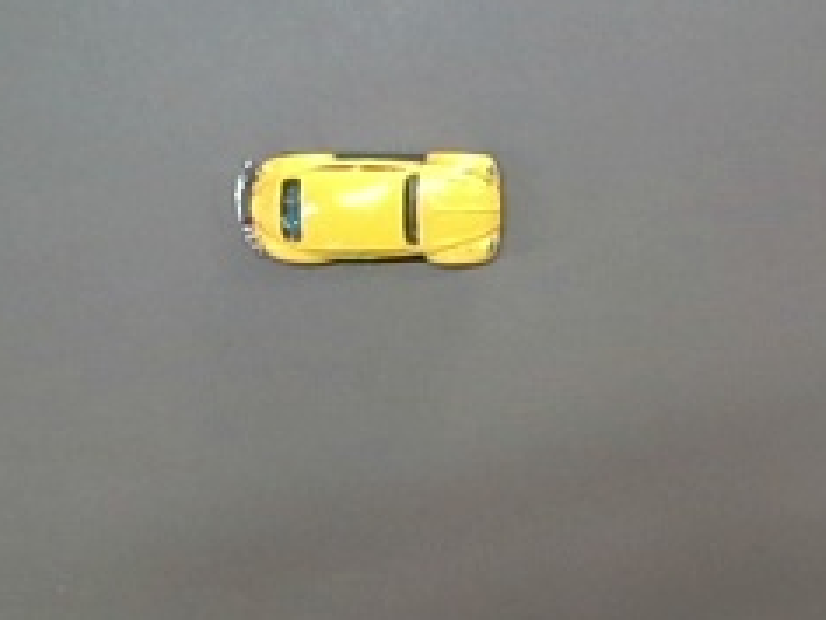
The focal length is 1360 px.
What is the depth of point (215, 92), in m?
0.579
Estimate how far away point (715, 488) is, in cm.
61.0
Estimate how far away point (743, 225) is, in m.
0.596
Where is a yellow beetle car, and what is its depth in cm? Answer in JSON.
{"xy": [309, 204], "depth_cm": 56.7}
